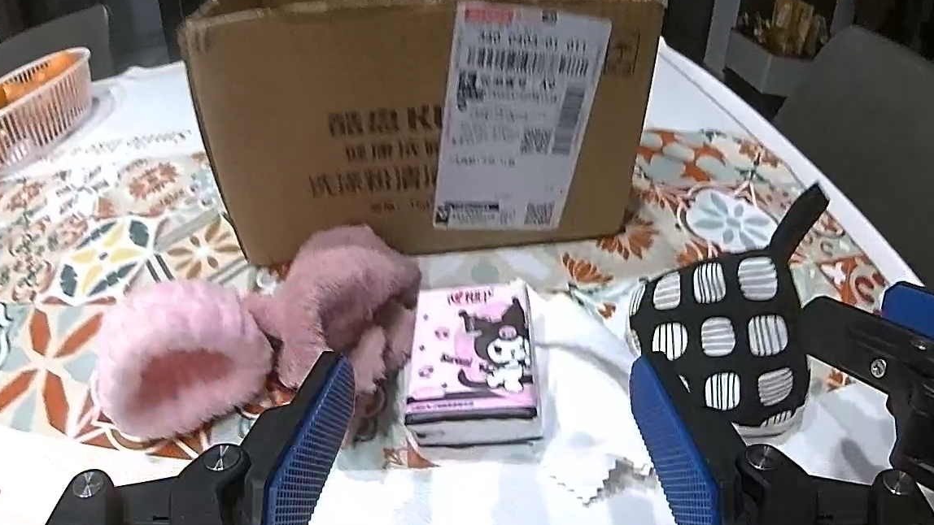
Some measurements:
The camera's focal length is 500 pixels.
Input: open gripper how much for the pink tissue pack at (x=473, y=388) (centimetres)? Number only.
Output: 5.2
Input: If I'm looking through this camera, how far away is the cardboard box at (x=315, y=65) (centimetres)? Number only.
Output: 20.5
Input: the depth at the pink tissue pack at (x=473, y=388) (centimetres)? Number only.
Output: 18.8
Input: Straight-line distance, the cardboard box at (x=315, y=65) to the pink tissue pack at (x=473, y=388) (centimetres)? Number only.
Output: 15.4
